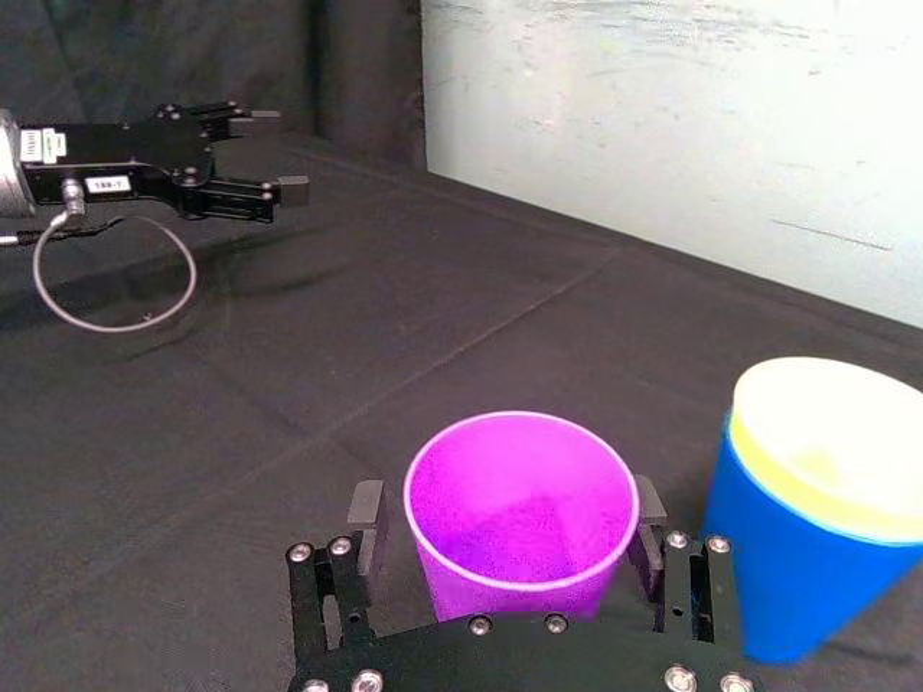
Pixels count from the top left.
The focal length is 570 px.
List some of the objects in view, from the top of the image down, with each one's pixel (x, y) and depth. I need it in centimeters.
- yellow plastic cup: [840, 444]; 16.6 cm
- blue plastic cup: [818, 535]; 14.7 cm

